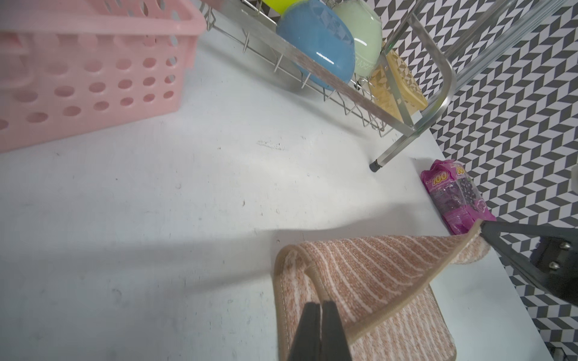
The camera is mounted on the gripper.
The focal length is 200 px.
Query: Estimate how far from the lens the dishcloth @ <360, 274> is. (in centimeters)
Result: 15.6 centimeters
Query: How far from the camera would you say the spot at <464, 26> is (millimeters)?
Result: 529 millimeters
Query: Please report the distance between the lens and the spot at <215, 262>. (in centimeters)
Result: 15.8 centimeters
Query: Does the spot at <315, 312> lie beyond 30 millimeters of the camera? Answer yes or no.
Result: yes
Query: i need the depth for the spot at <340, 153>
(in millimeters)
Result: 325 millimeters
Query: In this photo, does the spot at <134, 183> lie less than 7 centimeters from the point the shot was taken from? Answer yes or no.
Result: no
